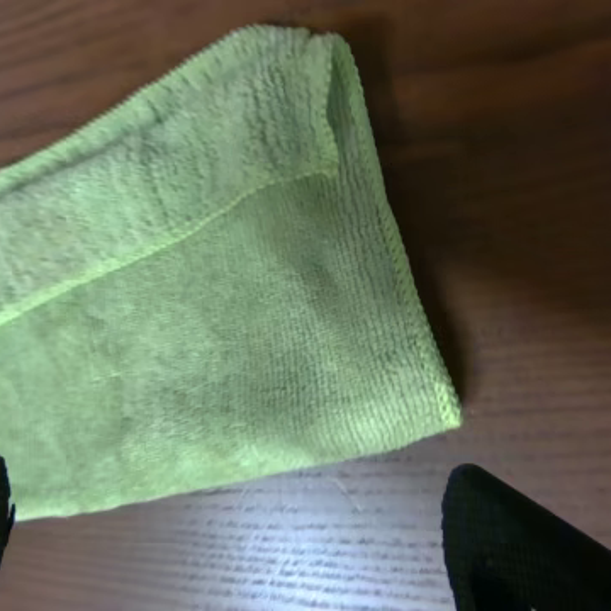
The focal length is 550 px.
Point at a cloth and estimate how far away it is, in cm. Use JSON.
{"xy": [133, 319], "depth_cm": 19.0}
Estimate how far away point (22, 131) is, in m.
0.217
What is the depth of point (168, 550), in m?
0.195
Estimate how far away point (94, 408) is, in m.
0.198
